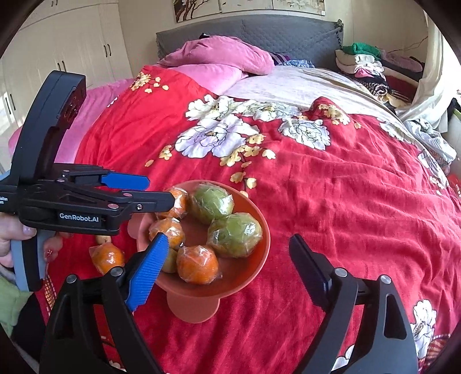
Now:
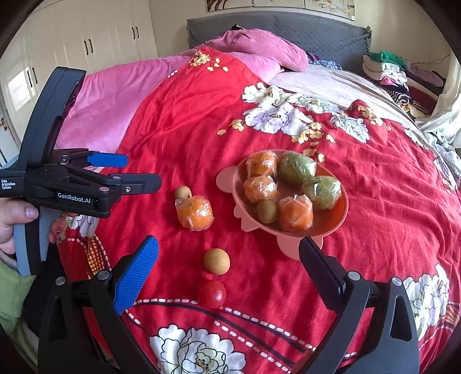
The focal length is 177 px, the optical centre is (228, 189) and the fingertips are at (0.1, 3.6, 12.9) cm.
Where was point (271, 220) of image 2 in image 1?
[172, 271]
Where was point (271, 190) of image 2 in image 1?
[172, 236]
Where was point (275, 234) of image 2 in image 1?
[166, 290]
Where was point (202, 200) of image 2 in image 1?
[109, 248]
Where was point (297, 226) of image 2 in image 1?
[192, 282]
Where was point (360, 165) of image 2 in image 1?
[306, 185]
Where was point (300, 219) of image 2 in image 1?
[192, 276]
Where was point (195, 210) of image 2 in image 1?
[102, 258]
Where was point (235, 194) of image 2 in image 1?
[140, 241]
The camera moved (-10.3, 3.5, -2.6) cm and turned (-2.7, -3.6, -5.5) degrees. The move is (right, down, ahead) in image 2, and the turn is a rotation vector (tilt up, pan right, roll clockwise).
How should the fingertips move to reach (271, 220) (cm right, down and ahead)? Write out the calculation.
Same point in image 1: (172, 271)
Lens distortion: too large to triangulate
Depth by eye ≈ 18.9 cm
Right of the camera ≈ 4.8 cm
Down from the camera ≈ 3.5 cm
From the fingertips = (right, down, depth) - fingertips = (4.8, 3.5, 18.9) - (0.1, 3.6, 12.9) = (4.7, -0.1, 6.0) cm
Would closing now pinch that exact spot? no
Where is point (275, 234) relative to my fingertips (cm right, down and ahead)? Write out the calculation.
Same point in image 1: (166, 290)
Lens distortion: too large to triangulate
Depth by eye ≈ 16.8 cm
Right of the camera ≈ 4.7 cm
Down from the camera ≈ 4.5 cm
From the fingertips = (right, down, depth) - fingertips = (4.7, 4.5, 16.8) - (0.1, 3.6, 12.9) = (4.6, 0.9, 3.9) cm
Would closing now pinch that exact spot? no
